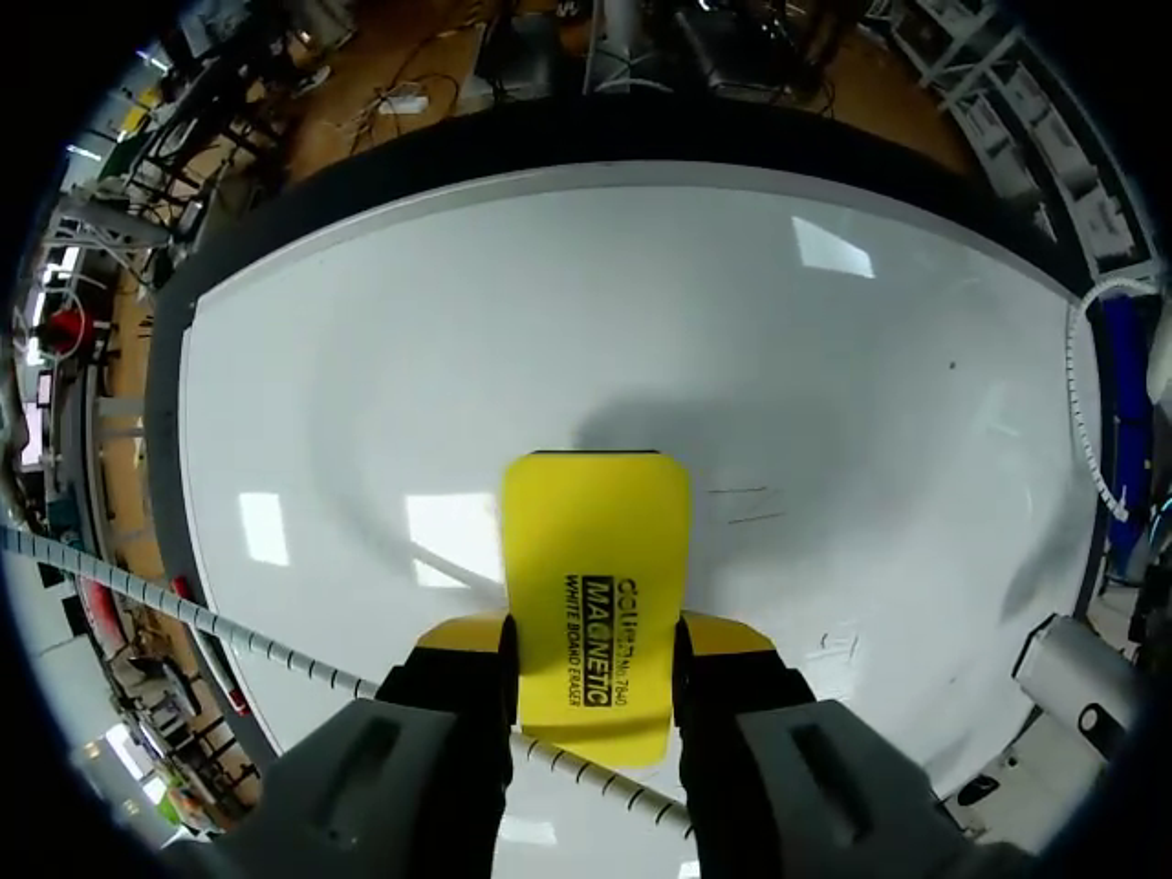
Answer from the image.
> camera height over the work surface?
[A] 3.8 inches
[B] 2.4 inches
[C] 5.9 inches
C
